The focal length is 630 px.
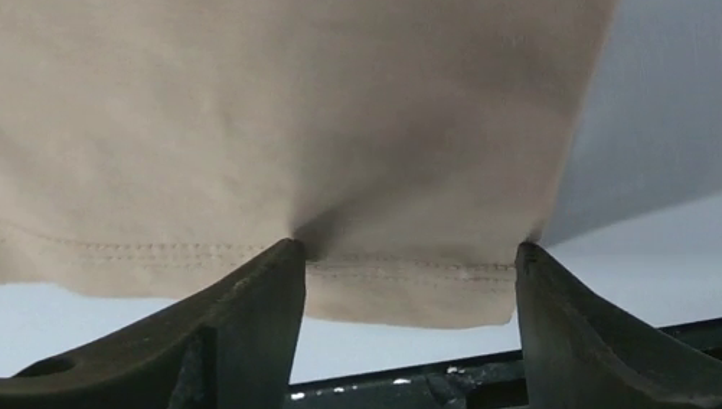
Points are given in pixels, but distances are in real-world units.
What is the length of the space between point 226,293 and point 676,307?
123 mm

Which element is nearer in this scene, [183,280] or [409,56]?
[409,56]

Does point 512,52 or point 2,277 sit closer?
point 512,52

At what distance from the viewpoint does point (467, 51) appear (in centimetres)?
10.8

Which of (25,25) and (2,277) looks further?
(2,277)

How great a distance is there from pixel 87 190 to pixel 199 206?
0.082ft

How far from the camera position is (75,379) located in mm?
68

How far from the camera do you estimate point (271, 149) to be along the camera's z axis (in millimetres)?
132

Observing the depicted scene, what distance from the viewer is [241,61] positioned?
117 millimetres

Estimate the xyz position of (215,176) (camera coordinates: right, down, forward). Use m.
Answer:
(-0.031, -0.006, 0.141)

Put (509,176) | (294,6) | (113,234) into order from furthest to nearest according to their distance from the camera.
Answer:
(113,234) > (509,176) > (294,6)

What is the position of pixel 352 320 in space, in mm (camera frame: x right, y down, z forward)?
(-2, 32, 178)

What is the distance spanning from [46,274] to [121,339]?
0.319ft

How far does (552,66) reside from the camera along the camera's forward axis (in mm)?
110

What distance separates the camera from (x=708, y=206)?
13.3 centimetres

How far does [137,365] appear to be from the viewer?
0.077 metres

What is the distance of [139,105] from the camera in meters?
0.129

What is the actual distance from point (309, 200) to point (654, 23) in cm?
8.0

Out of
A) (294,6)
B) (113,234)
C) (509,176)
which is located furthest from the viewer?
(113,234)

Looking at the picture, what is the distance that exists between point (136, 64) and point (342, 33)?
0.041 meters

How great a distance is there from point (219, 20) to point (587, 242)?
0.096 m

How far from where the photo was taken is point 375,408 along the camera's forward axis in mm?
222

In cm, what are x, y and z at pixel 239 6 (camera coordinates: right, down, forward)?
(-2.1, -3.4, 10.9)
